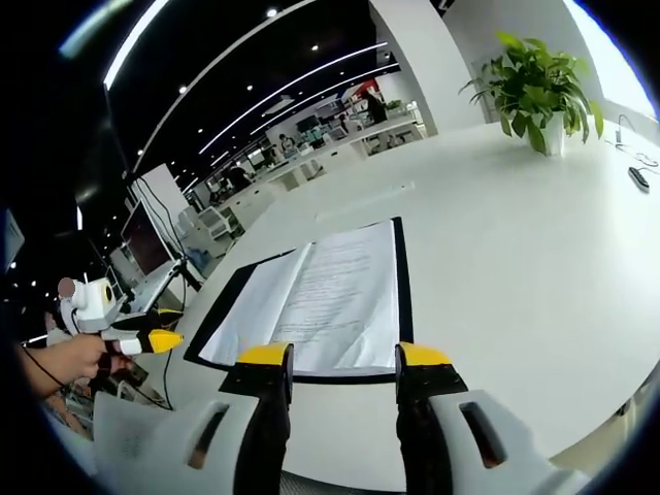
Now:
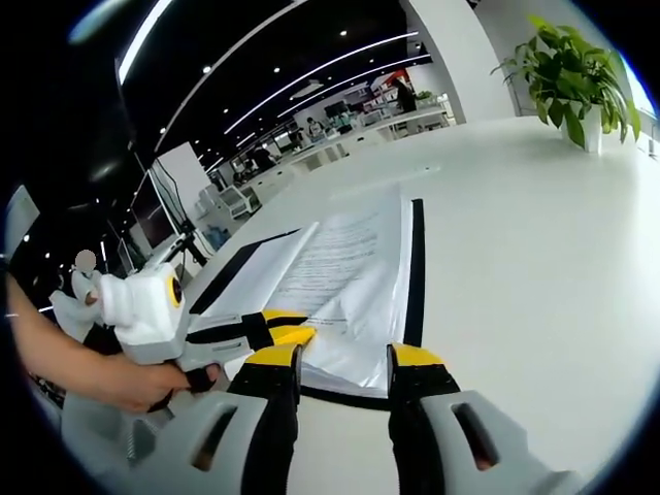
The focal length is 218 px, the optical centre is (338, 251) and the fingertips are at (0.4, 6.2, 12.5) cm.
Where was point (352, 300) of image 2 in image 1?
[357, 306]
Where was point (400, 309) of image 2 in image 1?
[396, 309]
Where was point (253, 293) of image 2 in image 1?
[263, 309]
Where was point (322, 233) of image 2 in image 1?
[317, 252]
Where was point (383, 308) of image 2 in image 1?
[385, 309]
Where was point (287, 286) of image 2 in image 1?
[294, 299]
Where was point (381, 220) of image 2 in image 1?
[368, 238]
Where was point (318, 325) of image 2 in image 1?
[331, 330]
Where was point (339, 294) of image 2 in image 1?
[344, 302]
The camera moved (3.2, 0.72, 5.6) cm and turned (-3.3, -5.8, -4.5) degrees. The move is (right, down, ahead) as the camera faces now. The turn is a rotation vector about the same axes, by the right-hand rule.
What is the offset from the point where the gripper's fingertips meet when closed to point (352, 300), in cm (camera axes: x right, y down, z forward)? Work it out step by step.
In image 1: (357, 306)
Lens distortion: small
Corrected for the turn = (357, 306) rotated by (3.3, 5.8, 4.5) degrees = (375, 296)
Shift in x = 375 − 352 = 23 px
Pixels from centre = 375 − 338 = 37 px
Depth = (focal length × move right − pixels from centre × move ahead) / shift = (218 × 3.2 − 37 × 5.6) / 23 = (697.6 − 207.2) / 23 = 490.4 / 23 = 21.3 cm
Right of the camera = (x − centre x) × depth / focal length = (352 − 338) × 21.3 / 218 = 1.4 cm
Down from the camera = (y − centre y) × depth / focal length = (300 − 251) × 21.3 / 218 = 4.8 cm
Offset = (right, down, depth) − fingertips = (1.4, 4.8, 21.3) − (0.4, 6.2, 12.5) = (1.0, -1.4, 8.8) cm
Would closing now pinch that exact spot? no
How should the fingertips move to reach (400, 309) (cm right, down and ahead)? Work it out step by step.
In image 1: (396, 309)
Lens distortion: small
Corrected for the turn = (396, 309) rotated by (3.3, 5.8, 4.5) degrees = (415, 303)
Shift in x = 415 − 400 = 15 px
Pixels from centre = 415 − 338 = 77 px
Depth = (focal length × move right − pixels from centre × move ahead) / shift = (218 × 3.2 − 77 × 5.6) / 15 = (697.6 − 431.2) / 15 = 266.4 / 15 = 17.8 cm
Right of the camera ≈ 5.3 cm
Down from the camera ≈ 5.0 cm
Offset = (right, down, depth) − fingertips = (5.3, 5.0, 17.8) − (0.4, 6.2, 12.5) = (4.9, -1.2, 5.3) cm
Would closing now pinch that exact spot? no
